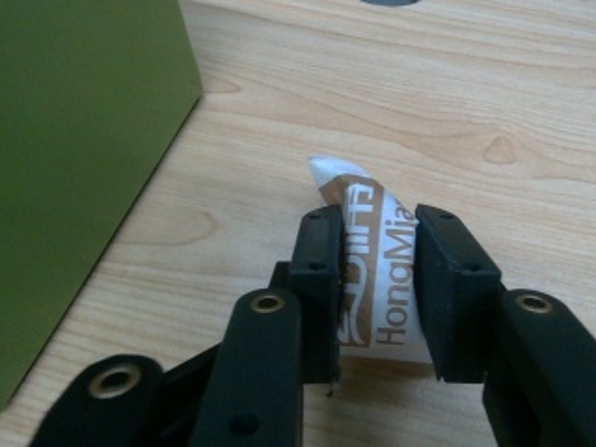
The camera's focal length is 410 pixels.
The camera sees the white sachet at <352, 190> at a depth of 9.5 centimetres.
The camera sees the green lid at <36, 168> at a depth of 9.7 centimetres.
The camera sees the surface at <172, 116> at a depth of 14.6 centimetres.
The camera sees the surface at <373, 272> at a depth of 8.8 centimetres.
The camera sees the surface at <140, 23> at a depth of 11.9 centimetres.
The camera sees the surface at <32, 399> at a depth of 10.8 centimetres.
